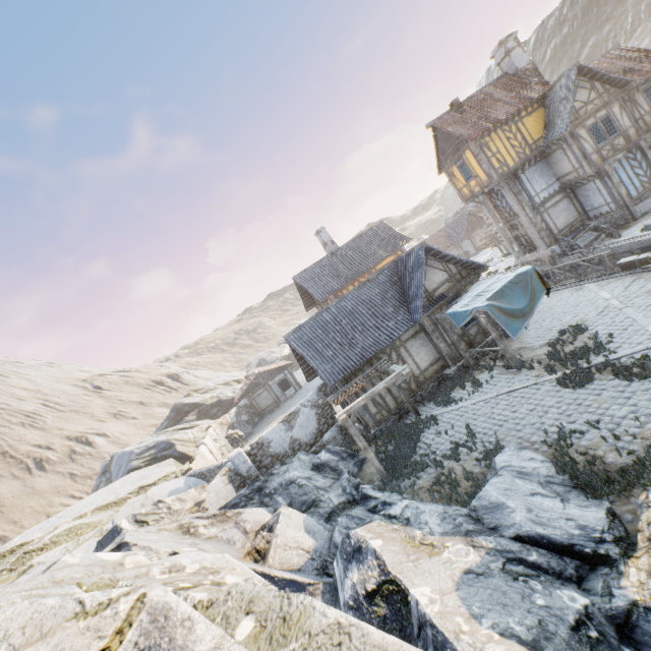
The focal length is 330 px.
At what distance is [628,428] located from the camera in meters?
7.88

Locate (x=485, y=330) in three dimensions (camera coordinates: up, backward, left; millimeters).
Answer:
(-238, -16938, -8336)

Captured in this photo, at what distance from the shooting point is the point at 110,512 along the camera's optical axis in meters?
19.2

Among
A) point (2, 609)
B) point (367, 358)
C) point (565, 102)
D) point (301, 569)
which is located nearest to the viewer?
point (2, 609)

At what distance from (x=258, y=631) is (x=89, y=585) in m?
2.87

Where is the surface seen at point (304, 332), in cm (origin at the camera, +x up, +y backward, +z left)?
(-34, -1680, 108)

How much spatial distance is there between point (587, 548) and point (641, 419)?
4.11 m

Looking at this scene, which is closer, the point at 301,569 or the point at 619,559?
the point at 619,559

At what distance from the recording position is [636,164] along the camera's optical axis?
66.9 feet

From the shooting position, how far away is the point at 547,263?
23.3 metres

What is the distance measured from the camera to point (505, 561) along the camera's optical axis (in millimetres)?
5824

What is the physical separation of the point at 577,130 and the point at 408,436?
21532mm

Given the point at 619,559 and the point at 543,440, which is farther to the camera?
the point at 543,440

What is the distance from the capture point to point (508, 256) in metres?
33.1

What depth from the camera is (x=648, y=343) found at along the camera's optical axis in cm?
999

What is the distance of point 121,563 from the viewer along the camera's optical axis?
6.20 m

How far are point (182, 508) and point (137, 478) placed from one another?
1393 centimetres

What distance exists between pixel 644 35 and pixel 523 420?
388 feet

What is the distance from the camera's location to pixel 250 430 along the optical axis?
34125 millimetres

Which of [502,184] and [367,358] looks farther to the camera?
[502,184]

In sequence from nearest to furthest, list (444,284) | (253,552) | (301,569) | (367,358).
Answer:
(301,569) → (253,552) → (367,358) → (444,284)

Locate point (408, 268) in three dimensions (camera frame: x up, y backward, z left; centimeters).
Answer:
(300, -1702, -433)

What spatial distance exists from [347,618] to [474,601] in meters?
2.03
